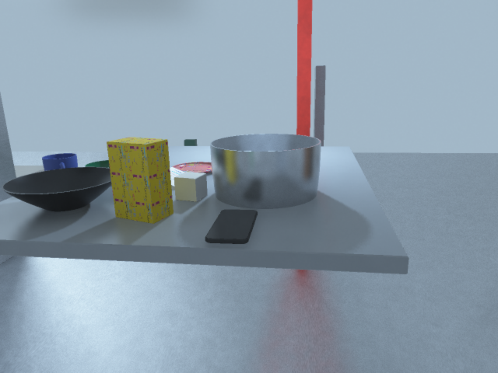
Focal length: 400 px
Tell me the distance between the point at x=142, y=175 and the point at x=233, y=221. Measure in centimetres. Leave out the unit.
18.7

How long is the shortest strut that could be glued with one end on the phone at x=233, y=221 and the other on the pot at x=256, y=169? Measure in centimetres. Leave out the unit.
2.8

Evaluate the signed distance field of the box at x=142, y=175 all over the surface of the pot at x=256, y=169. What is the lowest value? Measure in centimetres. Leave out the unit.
10.8

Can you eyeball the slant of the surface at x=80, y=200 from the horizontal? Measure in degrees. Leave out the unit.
38

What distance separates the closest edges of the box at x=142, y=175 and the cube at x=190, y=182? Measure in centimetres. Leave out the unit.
7.7

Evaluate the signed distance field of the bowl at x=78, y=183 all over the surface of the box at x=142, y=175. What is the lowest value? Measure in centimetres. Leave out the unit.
4.1

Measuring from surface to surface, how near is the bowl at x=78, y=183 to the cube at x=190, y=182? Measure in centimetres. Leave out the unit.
11.7

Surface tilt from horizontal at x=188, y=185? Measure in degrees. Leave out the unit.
90

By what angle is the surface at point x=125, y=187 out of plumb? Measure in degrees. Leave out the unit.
0

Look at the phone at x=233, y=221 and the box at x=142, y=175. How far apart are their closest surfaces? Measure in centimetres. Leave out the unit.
9.6

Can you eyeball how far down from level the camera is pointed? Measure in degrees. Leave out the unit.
16

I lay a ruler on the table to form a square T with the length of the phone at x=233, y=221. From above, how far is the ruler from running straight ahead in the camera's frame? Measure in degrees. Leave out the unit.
82

